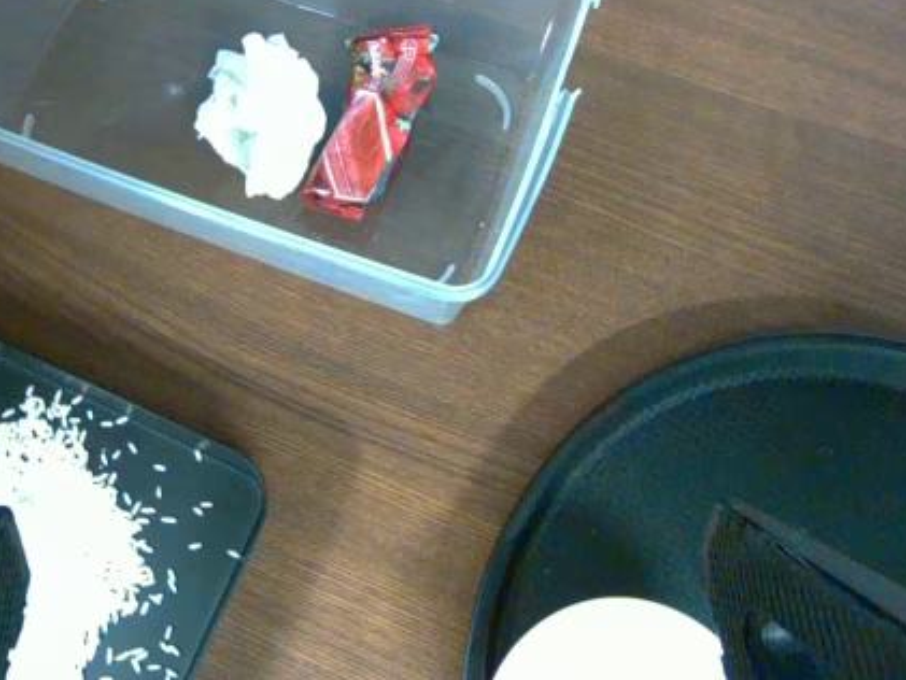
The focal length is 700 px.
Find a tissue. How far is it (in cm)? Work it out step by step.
Location: (261, 117)
Edges: (217, 152), (314, 73)
Size in pixels = √((314 − 217)² + (152 − 73)²) = 125 px
Real size ≈ 6.8 cm
Depth = focal length × real size ÷ size in pixels = 700 × 6.8 ÷ 125 = 38.1 cm
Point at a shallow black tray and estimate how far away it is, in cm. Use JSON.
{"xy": [857, 433], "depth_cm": 35.2}
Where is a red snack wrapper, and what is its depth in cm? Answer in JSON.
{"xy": [394, 63], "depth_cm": 39.3}
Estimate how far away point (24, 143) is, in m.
0.308
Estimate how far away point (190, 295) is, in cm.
38.9
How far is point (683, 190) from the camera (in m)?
0.399
